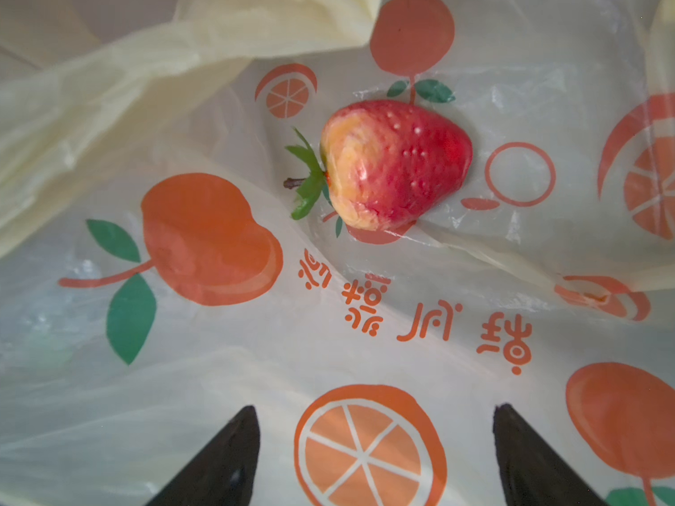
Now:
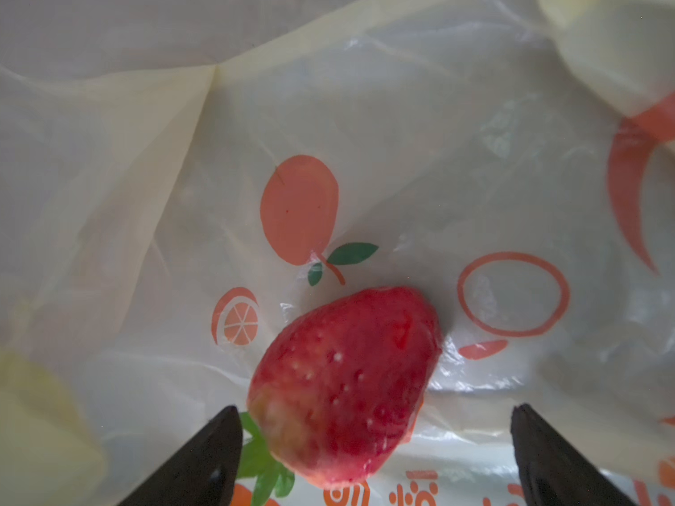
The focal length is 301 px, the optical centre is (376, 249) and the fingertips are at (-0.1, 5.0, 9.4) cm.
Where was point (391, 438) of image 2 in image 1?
[417, 205]
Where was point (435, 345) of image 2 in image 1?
[461, 179]
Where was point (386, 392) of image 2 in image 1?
[431, 174]
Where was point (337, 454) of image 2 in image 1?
[390, 184]
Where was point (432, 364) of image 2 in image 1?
[452, 190]
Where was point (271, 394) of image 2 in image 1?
[365, 119]
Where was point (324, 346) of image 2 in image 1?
[412, 118]
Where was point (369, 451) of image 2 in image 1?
[404, 200]
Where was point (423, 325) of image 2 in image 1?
[461, 160]
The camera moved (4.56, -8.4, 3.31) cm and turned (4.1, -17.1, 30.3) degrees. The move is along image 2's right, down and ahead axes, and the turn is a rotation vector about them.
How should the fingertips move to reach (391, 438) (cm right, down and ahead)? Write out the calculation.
Same point in image 1: (417, 205)
Lens distortion: small
Without the rotation = (417, 205) rotated by (-4.1, 17.1, -30.3) degrees = (485, 184)
Shift in y = 184 - 438 = -254 px
Pixels from centre = 184 - 249 = -65 px
Depth = (focal length * move down - pixels from centre * move ahead) / shift = (301 * (-8.4) - (-65) * 3.31) / (-254) = (-2528.4 - (-215.15)) / (-254) = -2313.25 / (-254) = 9.1 cm
Right of the camera ~ 0.5 cm
Down from the camera ~ 5.4 cm
From the fingertips = (right, down, depth) - fingertips = (0.5, 5.4, 9.1) - (-0.1, 5.0, 9.4) = (0.6, 0.4, -0.3) cm
Between the fingers? yes
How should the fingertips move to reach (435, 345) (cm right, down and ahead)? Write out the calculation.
Same point in image 1: (461, 179)
Lens distortion: small
Without the rotation = (461, 179) rotated by (-4.1, 17.1, -30.3) degrees = (513, 133)
Shift in y = 133 - 345 = -212 px
Pixels from centre = 133 - 249 = -116 px
Depth = (focal length * move down - pixels from centre * move ahead) / shift = (301 * (-8.4) - (-116) * 3.31) / (-212) = (-2528.4 - (-383.96)) / (-212) = -2144.44 / (-212) = 10.1 cm
Right of the camera ~ 2.0 cm
Down from the camera ~ 3.0 cm
From the fingertips = (right, down, depth) - fingertips = (2.0, 3.0, 10.1) - (-0.1, 5.0, 9.4) = (2.1, -2.0, 0.7) cm
Between the fingers? maybe
